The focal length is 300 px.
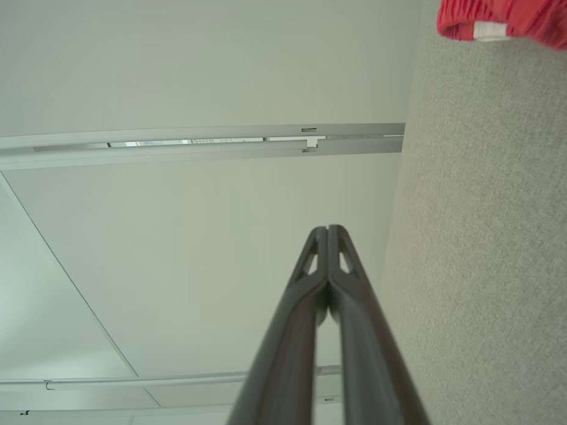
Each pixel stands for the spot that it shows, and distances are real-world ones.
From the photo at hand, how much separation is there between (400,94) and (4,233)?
1087 millimetres

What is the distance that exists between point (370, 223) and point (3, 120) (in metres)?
0.902

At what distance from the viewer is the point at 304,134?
71.0 centimetres

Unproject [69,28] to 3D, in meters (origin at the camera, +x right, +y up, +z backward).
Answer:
(-0.405, 0.349, -0.596)

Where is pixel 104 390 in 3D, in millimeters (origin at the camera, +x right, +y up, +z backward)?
(-769, -767, -1366)

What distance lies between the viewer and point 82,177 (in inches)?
30.58

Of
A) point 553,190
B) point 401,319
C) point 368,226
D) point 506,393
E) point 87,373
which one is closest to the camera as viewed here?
point 553,190

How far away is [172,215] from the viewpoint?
838 mm

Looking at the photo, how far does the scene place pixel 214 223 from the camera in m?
0.850

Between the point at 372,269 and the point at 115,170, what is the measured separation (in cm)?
75.7

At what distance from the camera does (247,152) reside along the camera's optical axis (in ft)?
2.372

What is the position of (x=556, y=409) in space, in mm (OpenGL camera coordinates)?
(148, -109, -144)

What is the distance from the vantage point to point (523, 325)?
0.165 metres

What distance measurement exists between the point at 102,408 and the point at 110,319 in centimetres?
70.7

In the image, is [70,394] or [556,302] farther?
[70,394]

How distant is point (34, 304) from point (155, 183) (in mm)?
669

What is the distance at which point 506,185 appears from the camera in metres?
0.175

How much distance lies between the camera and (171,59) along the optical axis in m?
0.625

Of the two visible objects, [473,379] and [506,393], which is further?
[473,379]

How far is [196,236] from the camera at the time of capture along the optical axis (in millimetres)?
879

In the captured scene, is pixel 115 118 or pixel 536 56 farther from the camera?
pixel 115 118

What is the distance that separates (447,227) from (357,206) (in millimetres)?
558

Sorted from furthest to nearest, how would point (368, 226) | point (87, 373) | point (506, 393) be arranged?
point (87, 373), point (368, 226), point (506, 393)
